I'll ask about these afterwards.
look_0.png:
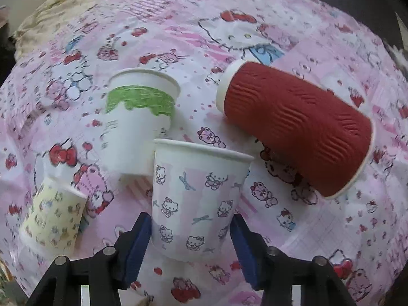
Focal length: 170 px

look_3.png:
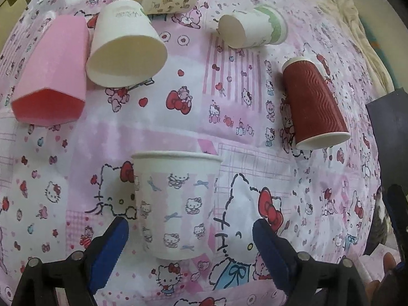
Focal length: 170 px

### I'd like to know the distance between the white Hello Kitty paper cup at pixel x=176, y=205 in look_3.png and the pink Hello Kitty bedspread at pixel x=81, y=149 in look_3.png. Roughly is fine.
about 106 mm

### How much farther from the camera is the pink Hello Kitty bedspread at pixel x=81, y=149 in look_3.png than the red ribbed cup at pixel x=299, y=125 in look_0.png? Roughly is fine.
36 mm

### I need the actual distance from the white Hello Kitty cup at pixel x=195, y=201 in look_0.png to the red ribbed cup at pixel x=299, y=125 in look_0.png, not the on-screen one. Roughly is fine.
about 88 mm

